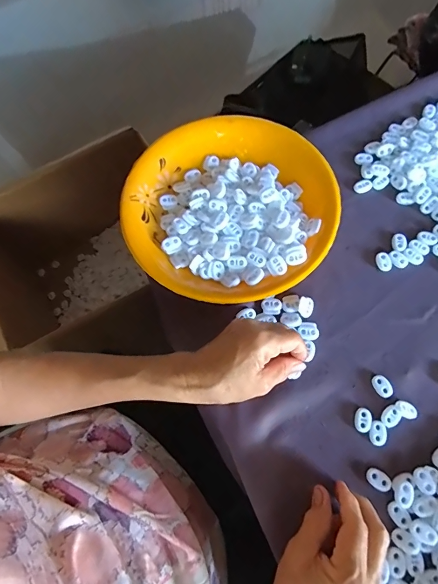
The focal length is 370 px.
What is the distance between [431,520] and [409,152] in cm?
40.9

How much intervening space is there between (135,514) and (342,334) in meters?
0.263

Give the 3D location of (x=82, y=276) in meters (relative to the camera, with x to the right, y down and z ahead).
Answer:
(-0.370, -0.042, 1.001)

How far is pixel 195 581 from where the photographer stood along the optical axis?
0.988ft

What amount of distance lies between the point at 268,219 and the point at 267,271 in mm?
64

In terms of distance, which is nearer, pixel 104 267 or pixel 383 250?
pixel 383 250

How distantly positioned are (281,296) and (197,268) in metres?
0.098

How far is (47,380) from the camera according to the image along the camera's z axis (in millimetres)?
328

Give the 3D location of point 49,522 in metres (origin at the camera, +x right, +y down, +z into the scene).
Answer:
(-0.124, 0.168, 0.269)

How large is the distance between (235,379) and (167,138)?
0.315 m

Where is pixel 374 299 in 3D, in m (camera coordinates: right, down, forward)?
(0.173, 0.009, 0.411)

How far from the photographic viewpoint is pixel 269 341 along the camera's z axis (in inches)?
12.59

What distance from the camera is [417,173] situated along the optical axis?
17.84 inches

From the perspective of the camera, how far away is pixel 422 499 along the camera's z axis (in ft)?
1.086

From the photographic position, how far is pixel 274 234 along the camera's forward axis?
0.410 meters

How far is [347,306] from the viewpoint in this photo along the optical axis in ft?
1.344

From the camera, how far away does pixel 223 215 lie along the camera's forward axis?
42.1 cm

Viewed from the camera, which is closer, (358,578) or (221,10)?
(358,578)

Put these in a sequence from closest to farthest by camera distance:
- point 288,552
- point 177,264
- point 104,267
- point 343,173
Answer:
point 288,552 → point 177,264 → point 343,173 → point 104,267

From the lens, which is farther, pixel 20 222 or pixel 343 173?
pixel 20 222

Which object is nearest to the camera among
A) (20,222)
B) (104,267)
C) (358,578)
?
(358,578)

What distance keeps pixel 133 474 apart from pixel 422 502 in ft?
0.867

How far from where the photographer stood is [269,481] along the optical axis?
354mm
